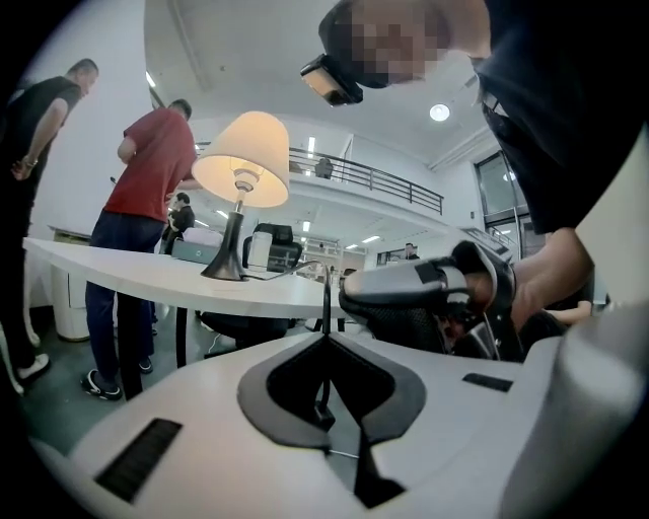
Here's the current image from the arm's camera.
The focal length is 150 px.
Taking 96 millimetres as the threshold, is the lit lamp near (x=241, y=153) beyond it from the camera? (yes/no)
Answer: Yes.
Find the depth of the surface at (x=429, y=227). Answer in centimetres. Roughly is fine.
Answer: 378 centimetres.
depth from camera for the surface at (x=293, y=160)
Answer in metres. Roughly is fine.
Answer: 3.53 metres.
